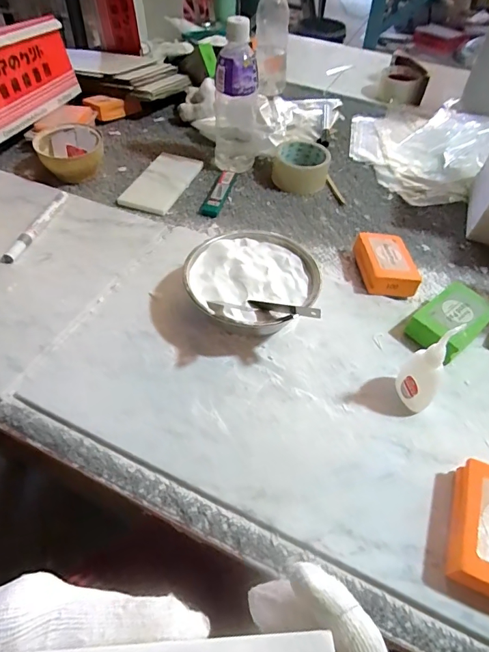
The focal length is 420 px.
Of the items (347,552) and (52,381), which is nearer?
(347,552)

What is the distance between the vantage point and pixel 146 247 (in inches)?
21.55

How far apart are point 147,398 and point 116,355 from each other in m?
0.067

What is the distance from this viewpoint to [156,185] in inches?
25.04

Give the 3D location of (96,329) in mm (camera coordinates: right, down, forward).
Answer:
(-164, 4, 465)

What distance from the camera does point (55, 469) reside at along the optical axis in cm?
106.7

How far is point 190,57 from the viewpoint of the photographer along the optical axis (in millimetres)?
797

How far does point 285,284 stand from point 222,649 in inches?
13.32

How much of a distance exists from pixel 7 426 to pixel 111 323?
5.65 inches

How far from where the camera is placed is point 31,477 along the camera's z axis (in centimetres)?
107.4

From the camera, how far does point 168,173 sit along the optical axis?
2.154ft

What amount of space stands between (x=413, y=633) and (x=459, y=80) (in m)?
1.093

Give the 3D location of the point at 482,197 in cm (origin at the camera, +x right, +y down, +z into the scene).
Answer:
(34.5, -18.5, 60.6)

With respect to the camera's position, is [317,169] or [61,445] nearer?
[61,445]

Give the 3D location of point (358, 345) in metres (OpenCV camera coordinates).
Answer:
(0.127, 0.022, 0.464)

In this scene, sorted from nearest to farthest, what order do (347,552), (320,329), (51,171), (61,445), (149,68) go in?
1. (347,552)
2. (61,445)
3. (320,329)
4. (51,171)
5. (149,68)

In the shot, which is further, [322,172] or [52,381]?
[322,172]

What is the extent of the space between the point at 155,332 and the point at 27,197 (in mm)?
322

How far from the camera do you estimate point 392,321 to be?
491 mm

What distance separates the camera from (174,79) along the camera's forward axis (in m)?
0.834

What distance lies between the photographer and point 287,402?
1.357 feet

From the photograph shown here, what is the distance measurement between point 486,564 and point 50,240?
571mm

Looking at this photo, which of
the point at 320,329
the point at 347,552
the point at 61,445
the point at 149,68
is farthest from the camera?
the point at 149,68
